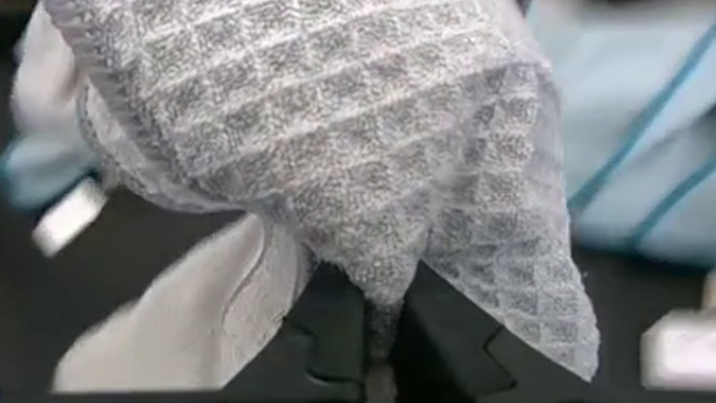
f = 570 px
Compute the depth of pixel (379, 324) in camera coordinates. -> 9.0 cm, roughly.
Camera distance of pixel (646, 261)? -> It's 38.1 cm away.
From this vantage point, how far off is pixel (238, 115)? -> The camera is 8.7 cm from pixel (238, 115).
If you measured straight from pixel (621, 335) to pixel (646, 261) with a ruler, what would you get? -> Best guess: 5.4 cm.
